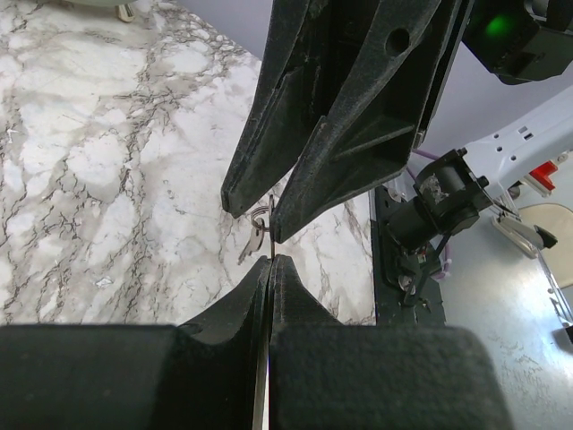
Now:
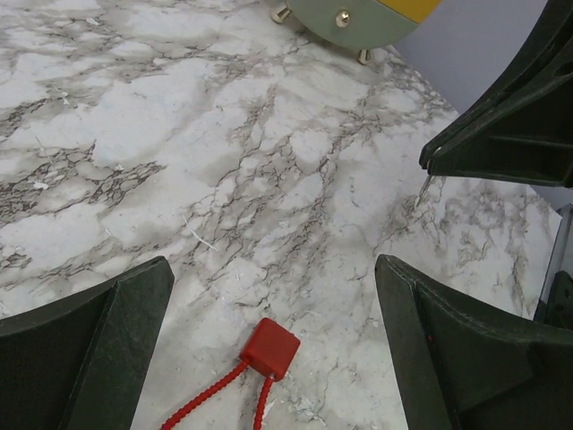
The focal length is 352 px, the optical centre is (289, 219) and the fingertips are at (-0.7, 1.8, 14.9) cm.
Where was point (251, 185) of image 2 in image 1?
[37, 255]
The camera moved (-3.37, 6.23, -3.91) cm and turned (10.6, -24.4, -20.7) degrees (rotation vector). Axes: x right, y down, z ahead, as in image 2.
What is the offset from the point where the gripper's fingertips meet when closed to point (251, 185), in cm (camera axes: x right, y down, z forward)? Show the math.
In image 1: (37, 255)
Lens distortion: small
Without the rotation = (37, 255) rotated by (-10.6, 24.4, 20.7) degrees = (207, 256)
Disparity in y = 256 - 185 = 71 px
Pixels from centre = 256 - 219 = 37 px
Depth = (focal length * move down - pixels from centre * move ahead) / disparity = (352 * 6.23 - 37 * (-3.91)) / 71 = (2192.96 - (-144.67)) / 71 = 2337.63 / 71 = 32.9 cm
Right of the camera = (x - centre x) * depth / focal length = (251 - 289) * 32.9 / 352 = -3.6 cm
Down from the camera = (y - centre y) * depth / focal length = (185 - 219) * 32.9 / 352 = -3.2 cm
Offset = (right, down, depth) - fingertips = (-3.6, -3.2, 32.9) - (-0.7, 1.8, 14.9) = (-2.9, -5.0, 18.0) cm
Between the fingers? no
